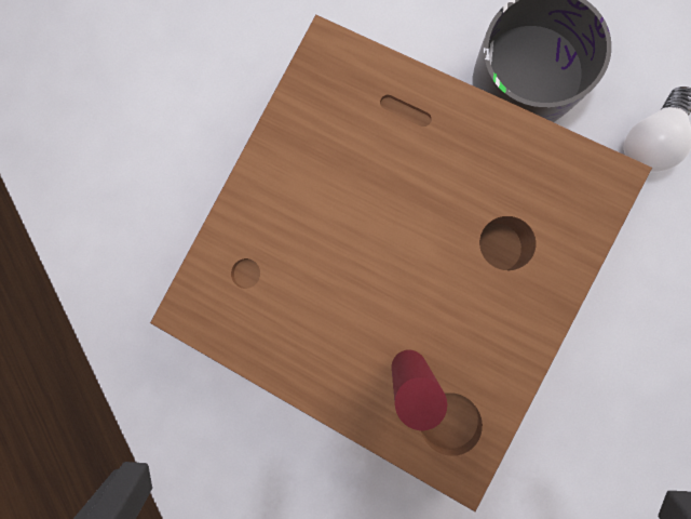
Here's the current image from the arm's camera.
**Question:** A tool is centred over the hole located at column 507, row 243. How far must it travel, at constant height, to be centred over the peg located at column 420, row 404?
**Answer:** 80mm.

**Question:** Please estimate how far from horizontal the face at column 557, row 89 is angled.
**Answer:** 0 deg.

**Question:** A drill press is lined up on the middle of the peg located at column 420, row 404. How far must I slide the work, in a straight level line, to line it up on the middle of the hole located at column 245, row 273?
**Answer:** 98mm.

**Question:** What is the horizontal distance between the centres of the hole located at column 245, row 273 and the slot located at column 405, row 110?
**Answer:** 121mm.

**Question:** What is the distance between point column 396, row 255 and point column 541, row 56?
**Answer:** 151mm.

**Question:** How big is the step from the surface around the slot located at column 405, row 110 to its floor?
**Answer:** 3mm.

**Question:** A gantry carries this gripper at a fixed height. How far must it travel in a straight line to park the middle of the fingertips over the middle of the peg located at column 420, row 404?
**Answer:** 9mm.

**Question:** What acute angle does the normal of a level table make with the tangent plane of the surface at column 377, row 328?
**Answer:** 90 deg.

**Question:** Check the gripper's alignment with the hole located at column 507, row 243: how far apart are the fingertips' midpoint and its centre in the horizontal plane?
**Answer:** 88mm.

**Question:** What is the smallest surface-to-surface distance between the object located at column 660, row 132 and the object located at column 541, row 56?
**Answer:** 32mm.

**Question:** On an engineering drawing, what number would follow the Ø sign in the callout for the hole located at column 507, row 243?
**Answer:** 28mm.

